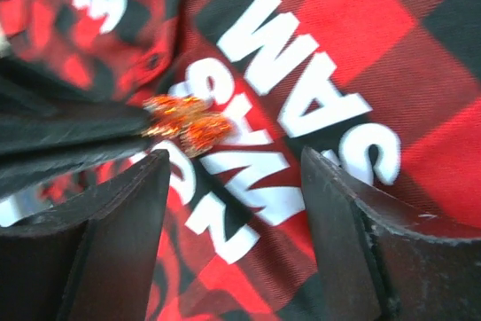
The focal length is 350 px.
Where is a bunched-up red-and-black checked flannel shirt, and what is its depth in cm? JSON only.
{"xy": [343, 24], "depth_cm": 14.5}
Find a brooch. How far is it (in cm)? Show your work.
Position in the image: (183, 119)
Edges: (143, 104), (221, 140)
Apparent span = sqrt((221 - 143)^2 + (140 - 104)^2) = 86 px
Actual span: about 4.4 cm
Distance from the camera = focal length * actual span / apparent span = 350 * 4.4 / 86 = 17.9 cm
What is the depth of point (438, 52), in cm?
12.5
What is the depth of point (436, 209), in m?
0.13
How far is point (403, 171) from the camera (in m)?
0.14
